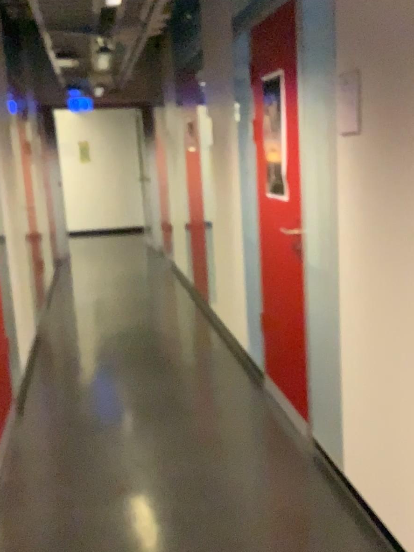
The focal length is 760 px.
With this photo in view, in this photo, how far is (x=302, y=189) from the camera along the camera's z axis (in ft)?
11.4

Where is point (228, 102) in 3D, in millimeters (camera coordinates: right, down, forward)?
(138, -1082, 4736)

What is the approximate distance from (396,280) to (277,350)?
1.63m

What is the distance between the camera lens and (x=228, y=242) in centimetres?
484

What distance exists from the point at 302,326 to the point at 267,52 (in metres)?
1.47

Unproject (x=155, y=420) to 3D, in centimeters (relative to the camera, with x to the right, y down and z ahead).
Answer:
(-29, 80, 418)

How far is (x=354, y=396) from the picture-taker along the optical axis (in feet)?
9.64

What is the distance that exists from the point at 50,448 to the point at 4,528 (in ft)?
2.98

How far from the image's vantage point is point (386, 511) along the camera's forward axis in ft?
8.74

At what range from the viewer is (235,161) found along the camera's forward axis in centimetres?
462

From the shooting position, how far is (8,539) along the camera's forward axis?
9.74ft

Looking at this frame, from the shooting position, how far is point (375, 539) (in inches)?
109

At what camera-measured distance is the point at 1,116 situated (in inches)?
176

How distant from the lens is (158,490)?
3.33 meters

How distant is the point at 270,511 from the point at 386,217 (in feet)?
4.39

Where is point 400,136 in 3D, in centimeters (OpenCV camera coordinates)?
(60, -43, 233)
